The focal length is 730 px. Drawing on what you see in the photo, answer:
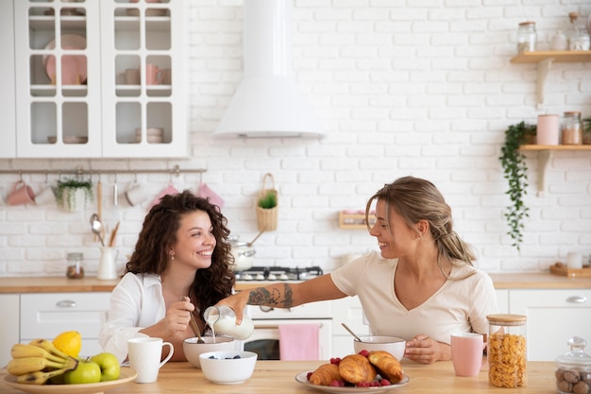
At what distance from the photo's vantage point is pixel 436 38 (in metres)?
4.57

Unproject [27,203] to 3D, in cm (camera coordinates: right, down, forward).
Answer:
(-166, 4, 452)

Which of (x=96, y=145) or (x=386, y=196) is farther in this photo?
(x=96, y=145)

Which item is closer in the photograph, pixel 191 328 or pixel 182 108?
pixel 191 328

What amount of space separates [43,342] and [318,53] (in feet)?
10.6

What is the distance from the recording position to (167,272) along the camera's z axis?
2615 mm

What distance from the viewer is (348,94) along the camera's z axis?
180 inches

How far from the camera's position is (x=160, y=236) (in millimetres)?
2592

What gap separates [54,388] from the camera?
1.65 m

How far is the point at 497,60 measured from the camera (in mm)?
4559

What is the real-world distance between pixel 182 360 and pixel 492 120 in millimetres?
2949

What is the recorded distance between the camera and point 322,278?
272 cm

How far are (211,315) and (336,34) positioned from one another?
2779 millimetres

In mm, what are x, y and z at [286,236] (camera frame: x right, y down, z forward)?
(-56, 249, 4578)

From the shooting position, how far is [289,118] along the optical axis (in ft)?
13.6

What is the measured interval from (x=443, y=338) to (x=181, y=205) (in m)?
1.03

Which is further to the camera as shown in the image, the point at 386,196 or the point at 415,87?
the point at 415,87

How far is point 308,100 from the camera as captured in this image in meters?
4.57

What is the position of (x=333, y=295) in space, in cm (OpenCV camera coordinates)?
(14, 37, 271)

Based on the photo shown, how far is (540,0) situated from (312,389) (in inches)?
139

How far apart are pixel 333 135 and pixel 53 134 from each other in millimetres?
1691
